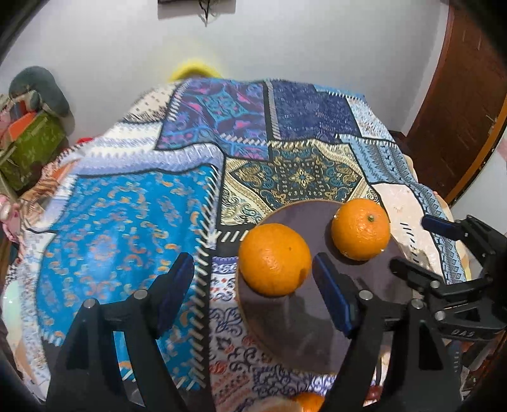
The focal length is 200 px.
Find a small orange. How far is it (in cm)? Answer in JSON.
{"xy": [275, 258], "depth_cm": 14.3}
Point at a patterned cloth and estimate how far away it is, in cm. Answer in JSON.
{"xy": [203, 157], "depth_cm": 25.1}
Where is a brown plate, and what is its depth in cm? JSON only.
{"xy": [293, 326], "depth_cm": 14.4}
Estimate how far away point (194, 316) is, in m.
0.143
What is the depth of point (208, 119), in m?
0.306
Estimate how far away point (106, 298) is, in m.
0.128
